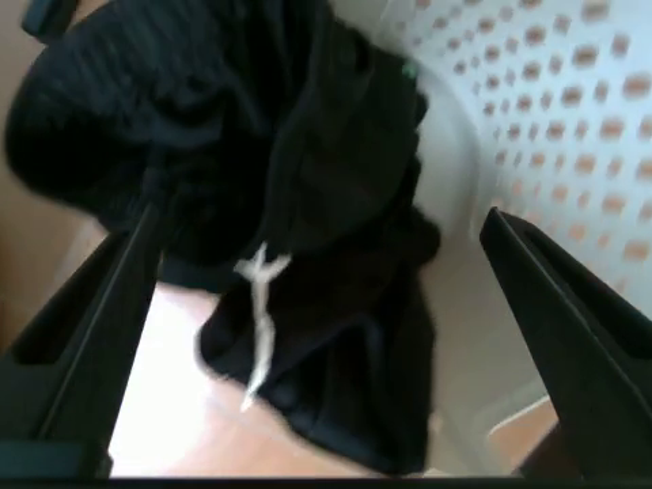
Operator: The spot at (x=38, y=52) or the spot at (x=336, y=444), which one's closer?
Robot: spot at (x=336, y=444)
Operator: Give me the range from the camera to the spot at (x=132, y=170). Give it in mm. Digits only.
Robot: 257
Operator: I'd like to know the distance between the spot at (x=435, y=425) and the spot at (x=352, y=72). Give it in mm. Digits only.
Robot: 311
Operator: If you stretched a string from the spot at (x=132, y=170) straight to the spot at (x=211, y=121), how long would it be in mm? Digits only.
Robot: 57
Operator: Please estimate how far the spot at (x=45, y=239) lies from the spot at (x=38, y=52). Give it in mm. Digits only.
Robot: 251
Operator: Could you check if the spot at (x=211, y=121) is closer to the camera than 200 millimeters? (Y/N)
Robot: N
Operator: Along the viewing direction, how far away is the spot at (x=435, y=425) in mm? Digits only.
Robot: 406
